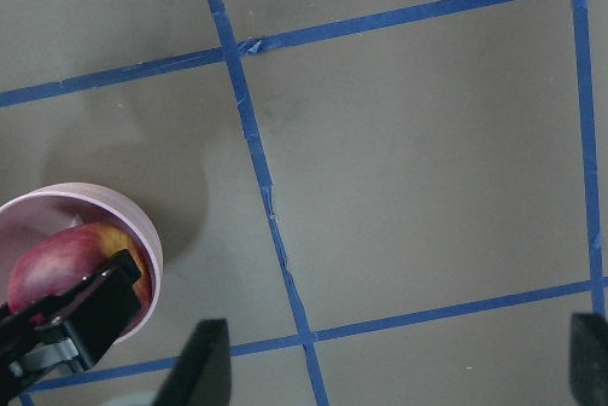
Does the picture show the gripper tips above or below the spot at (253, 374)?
above
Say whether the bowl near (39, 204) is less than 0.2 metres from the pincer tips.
no
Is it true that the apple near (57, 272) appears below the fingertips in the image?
no
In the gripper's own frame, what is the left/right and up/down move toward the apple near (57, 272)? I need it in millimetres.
left: 190 millimetres, down: 46 millimetres
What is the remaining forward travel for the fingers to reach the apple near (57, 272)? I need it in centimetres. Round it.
17 centimetres
